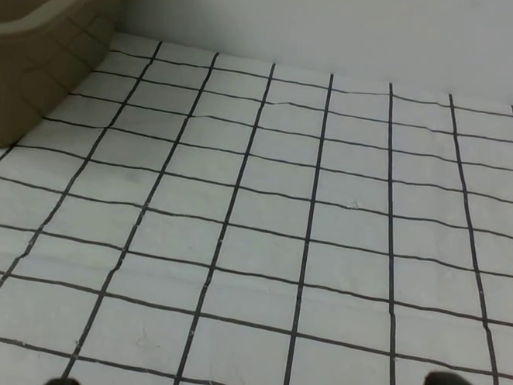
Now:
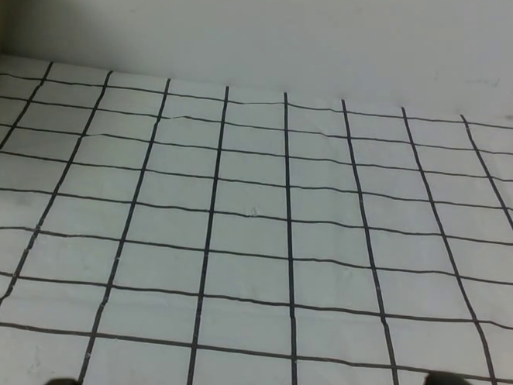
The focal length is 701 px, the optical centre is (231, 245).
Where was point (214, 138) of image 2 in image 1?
[317, 126]
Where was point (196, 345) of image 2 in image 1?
[295, 333]
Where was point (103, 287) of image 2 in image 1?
[206, 267]
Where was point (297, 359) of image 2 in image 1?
[395, 357]
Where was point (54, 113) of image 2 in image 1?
[162, 92]
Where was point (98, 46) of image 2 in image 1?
[206, 28]
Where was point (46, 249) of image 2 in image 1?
[153, 226]
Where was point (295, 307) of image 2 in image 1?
[395, 304]
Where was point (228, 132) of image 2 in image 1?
[331, 121]
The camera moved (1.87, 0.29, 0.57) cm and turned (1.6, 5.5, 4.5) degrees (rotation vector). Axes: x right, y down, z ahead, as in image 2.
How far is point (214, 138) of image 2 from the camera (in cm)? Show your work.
Match in image 1: (317, 126)
Lens distortion: small
Without the rotation = (317, 126) rotated by (-1.6, -5.5, -4.5) degrees = (240, 143)
Parallax in x = 240 − 214 = 26 px
Pixels from centre = 240 − 231 = 9 px
Depth = (focal length × move right − pixels from centre × move ahead) ÷ parallax = (701 × 1.87 − 9 × 0.57) ÷ 26 = (1310.87 − 5.13) ÷ 26 = 1305.74 ÷ 26 = 50.2 cm
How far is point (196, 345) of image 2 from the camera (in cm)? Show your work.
Match in image 1: (295, 333)
Lens distortion: small
Without the rotation = (295, 333) rotated by (-1.6, -5.5, -4.5) degrees = (235, 350)
Parallax in x = 235 − 196 = 39 px
Pixels from centre = 235 − 231 = 4 px
Depth = (focal length × move right − pixels from centre × move ahead) ÷ parallax = (701 × 1.87 − 4 × 0.57) ÷ 39 = (1310.87 − 2.28) ÷ 39 = 1308.59 ÷ 39 = 33.6 cm
